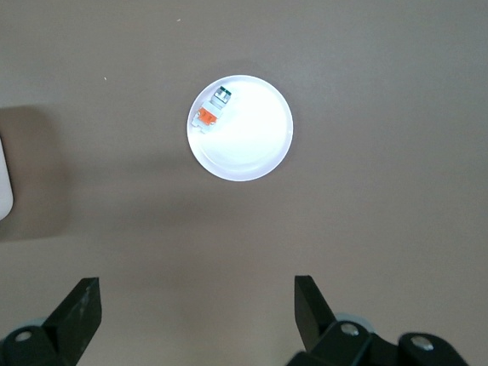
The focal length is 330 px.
The sideways correction needed to align the end effector with the pink plate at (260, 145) is 0.089 metres right.
The pink plate appears at a camera distance of 0.593 metres.
To face the pink plate head-on, the arm should shift in its camera frame up.
